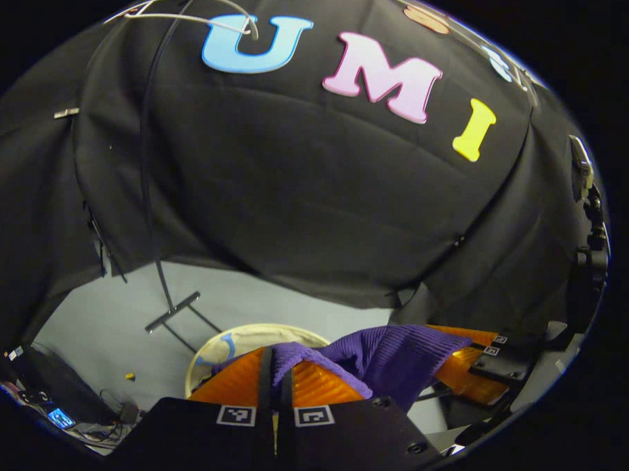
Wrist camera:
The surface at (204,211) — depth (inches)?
29.4 inches from the camera.
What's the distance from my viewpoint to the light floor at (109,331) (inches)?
Its depth is about 20.5 inches.
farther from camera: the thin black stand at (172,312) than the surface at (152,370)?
Yes.
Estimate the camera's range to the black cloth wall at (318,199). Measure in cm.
Approximately 72.4 centimetres.
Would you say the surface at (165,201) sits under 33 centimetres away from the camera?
No.
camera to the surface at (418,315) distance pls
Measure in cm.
Roughly 111.7 centimetres from the viewpoint.
